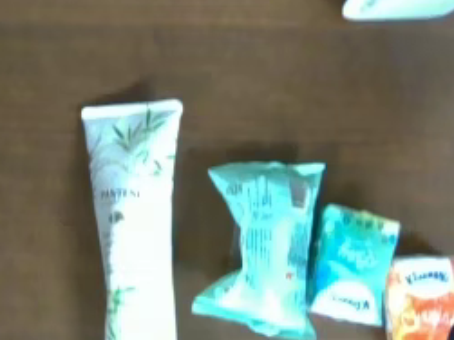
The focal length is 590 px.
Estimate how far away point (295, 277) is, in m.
0.39
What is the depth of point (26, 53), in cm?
45.0
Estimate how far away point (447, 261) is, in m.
0.41
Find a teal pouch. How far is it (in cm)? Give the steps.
Position in the image: (255, 297)
Opposite edges: (253, 329), (262, 163)
Size in pixels = √((262 - 253)² + (329 - 163)²) = 166 px
Real size ≈ 11.2 cm
Depth = focal length · real size / size in pixels = 590 · 11.2 / 166 = 39.8 cm
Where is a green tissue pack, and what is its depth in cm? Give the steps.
Position in the image: (357, 234)
Opposite edges: (341, 318), (362, 212)
Size in pixels = √((362 - 341)² + (318 - 212)²) = 108 px
Real size ≈ 7.5 cm
Depth = focal length · real size / size in pixels = 590 · 7.5 / 108 = 41.0 cm
